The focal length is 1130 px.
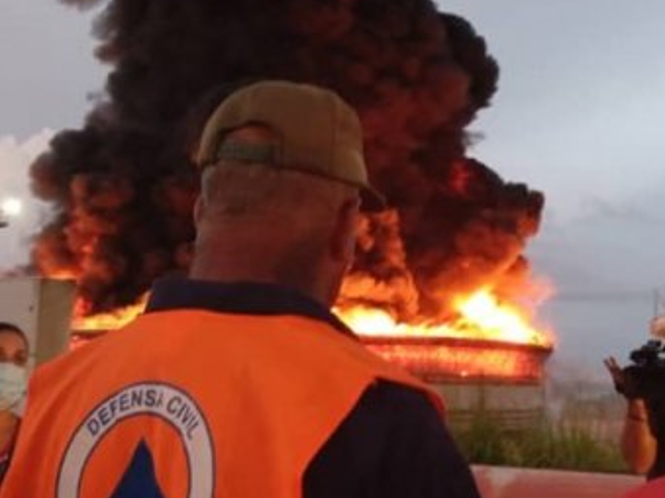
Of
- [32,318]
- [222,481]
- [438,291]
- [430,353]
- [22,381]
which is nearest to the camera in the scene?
[222,481]

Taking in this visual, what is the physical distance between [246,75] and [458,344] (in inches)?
276

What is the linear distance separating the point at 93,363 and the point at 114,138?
21126 mm

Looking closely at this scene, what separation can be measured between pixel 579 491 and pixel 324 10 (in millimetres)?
16698

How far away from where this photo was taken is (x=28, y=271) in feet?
76.3

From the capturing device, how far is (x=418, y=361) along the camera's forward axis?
18057mm

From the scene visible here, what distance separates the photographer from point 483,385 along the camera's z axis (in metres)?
17.5

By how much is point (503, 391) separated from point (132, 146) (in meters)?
9.10

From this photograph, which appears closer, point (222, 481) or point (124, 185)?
point (222, 481)

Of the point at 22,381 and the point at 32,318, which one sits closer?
the point at 22,381

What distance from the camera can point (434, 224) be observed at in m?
22.6

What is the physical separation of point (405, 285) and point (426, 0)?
621 centimetres

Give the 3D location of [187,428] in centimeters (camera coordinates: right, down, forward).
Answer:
(-22, 27, 174)

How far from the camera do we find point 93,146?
2317 cm

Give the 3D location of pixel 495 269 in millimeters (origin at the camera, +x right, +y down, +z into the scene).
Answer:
(3165, 397, 21908)

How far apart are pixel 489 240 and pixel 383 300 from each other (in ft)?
9.91

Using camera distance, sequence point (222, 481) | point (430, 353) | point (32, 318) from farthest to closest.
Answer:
point (430, 353)
point (32, 318)
point (222, 481)

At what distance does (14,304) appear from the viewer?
8.62 m

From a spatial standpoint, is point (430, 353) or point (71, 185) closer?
point (430, 353)

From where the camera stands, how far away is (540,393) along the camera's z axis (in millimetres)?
18099

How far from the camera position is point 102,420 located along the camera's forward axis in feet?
6.02

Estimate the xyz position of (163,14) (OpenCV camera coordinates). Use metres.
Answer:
(-3.28, -4.58, 22.81)

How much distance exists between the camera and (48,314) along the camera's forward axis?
850cm
